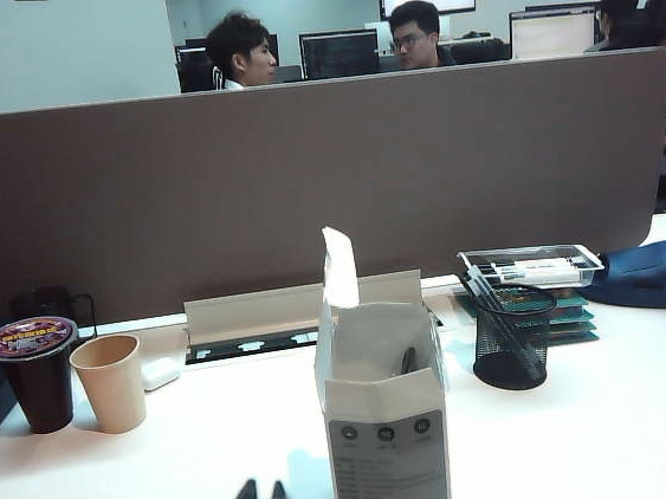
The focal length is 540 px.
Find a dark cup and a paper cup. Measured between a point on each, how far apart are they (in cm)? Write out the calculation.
Dark cup: pixel (30, 348), depth: about 57.4 cm
Paper cup: pixel (114, 396), depth: about 58.5 cm
Difference in the image plane: about 10.1 cm
Depth difference = 58.5 - 57.4 = 1.1 cm
Straight-line distance = sqrt(difference in the image plane^2 + depth difference^2) = sqrt(10.1^2 + 1.1^2) = 10.2 cm
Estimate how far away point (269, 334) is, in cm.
80.3
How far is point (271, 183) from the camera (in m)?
0.783
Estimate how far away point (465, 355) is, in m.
0.697
